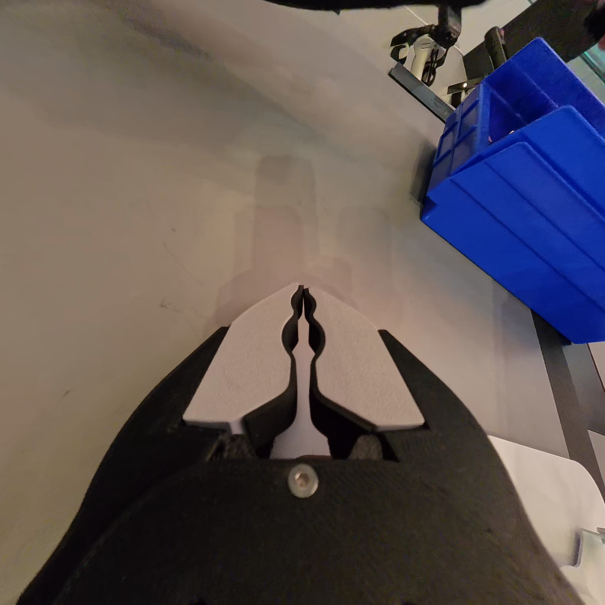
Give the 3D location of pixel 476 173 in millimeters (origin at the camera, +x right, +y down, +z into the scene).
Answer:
(150, -111, 219)

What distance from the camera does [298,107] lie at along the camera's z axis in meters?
0.26

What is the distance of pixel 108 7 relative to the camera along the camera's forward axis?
20.2 cm

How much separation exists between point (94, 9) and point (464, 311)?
1.318 ft

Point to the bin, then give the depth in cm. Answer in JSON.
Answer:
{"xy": [523, 209], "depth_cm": 22.6}

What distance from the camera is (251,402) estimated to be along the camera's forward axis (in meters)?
0.07

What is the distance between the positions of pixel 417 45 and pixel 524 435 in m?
0.76

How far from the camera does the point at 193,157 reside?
7.26 inches

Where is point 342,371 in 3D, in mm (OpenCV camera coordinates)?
(13, 22, 79)

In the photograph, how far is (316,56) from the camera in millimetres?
319

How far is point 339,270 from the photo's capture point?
0.20m

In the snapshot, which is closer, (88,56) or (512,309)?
(88,56)

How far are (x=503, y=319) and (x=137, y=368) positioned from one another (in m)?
0.34

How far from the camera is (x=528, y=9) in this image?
2.870 ft

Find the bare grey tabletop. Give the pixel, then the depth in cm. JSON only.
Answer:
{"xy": [131, 196], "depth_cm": 15.4}

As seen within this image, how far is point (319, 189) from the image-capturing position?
230 millimetres

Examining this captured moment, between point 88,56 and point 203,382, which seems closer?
point 203,382

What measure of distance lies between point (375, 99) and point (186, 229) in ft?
1.13

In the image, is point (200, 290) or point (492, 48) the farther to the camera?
point (492, 48)
